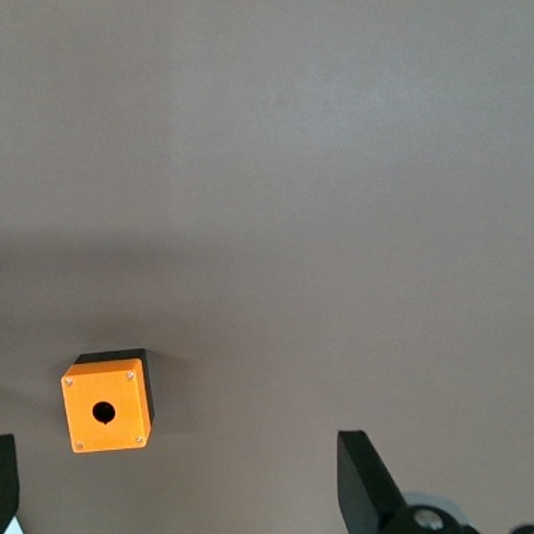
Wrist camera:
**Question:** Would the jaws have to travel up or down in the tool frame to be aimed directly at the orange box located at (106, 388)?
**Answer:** down

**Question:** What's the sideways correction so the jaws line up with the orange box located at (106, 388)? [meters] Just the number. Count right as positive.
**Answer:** -0.087

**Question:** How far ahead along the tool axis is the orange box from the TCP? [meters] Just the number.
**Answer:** 0.333

